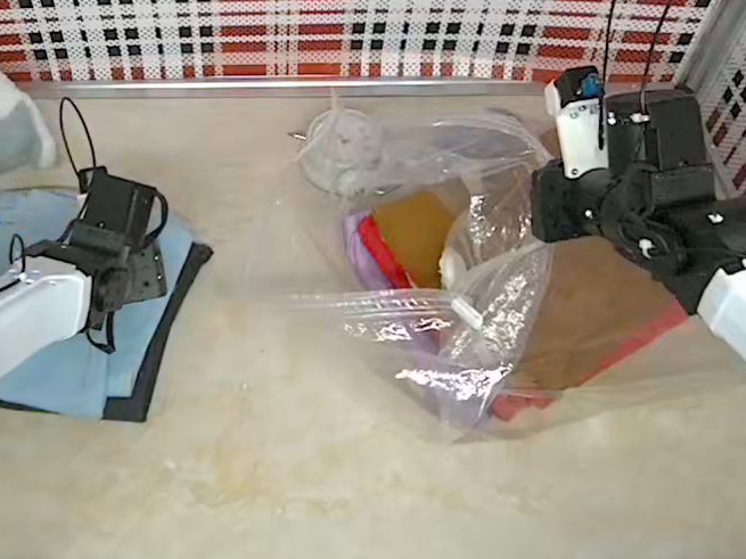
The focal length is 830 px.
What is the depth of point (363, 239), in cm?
102.3
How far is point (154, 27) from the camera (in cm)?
122.9
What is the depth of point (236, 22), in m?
1.22
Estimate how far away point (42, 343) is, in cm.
62.9
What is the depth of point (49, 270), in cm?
66.7
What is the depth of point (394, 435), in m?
0.90
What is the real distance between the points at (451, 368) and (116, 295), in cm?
32.1
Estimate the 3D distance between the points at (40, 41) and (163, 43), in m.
0.18
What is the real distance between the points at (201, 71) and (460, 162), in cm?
53.3
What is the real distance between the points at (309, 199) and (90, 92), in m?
0.42
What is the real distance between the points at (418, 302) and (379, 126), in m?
0.41
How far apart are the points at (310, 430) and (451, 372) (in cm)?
19.9
